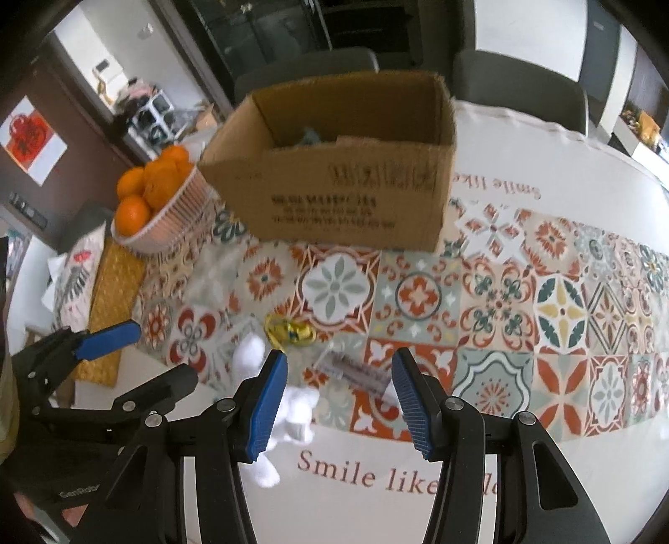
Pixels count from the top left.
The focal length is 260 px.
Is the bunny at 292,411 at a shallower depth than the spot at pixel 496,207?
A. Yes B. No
A
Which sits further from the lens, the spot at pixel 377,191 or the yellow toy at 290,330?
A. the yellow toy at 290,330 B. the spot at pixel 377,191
A
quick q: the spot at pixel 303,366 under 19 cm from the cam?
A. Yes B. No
B
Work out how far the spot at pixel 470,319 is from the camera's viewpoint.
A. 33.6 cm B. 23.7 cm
B
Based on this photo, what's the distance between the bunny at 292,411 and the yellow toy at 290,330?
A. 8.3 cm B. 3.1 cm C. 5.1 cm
A
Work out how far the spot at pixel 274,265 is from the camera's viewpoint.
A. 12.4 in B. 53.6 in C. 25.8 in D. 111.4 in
A
